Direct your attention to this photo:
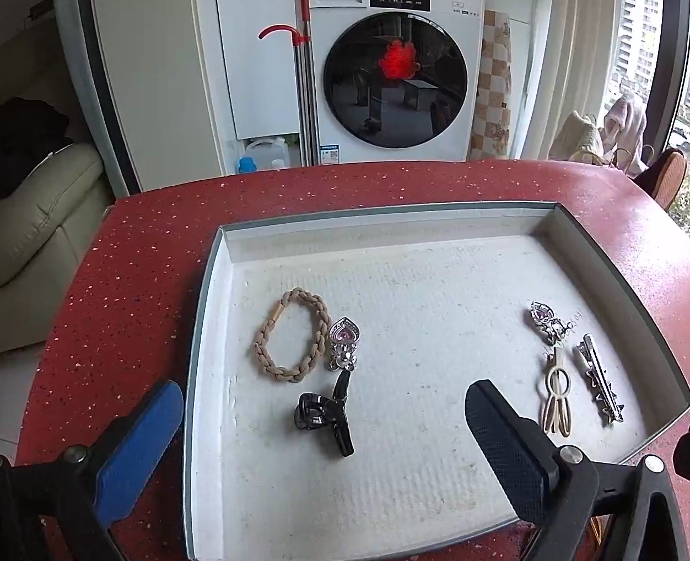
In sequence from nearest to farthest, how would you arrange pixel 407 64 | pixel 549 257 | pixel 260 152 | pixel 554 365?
1. pixel 554 365
2. pixel 549 257
3. pixel 407 64
4. pixel 260 152

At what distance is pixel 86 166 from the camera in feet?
2.198

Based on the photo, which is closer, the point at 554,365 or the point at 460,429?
the point at 460,429

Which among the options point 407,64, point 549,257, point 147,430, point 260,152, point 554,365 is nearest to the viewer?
point 147,430

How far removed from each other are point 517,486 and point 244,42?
3.838 feet

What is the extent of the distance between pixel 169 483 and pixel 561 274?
312 millimetres

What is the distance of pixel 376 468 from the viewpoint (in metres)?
0.148

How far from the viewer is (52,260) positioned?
0.562 meters

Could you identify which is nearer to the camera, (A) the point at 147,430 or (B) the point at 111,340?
(A) the point at 147,430

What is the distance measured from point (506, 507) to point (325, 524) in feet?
0.295

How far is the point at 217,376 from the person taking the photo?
17.8 cm

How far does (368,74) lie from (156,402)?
1124 millimetres

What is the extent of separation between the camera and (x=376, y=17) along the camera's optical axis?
32.01 inches

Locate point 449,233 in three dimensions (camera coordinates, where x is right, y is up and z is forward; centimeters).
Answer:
(8.4, 3.8, 26.4)

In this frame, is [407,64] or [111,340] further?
[407,64]

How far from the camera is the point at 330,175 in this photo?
355 mm

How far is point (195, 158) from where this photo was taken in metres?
0.804

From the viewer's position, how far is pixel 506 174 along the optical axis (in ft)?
1.207

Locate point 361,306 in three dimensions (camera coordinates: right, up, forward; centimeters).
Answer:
(1.1, -1.7, 22.0)

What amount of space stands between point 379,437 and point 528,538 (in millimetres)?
101

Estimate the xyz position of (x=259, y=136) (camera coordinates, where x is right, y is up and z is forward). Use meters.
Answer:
(-0.294, 0.509, 1.096)

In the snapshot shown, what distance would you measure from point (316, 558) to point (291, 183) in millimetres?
323

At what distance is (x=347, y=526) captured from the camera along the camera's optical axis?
0.418 ft
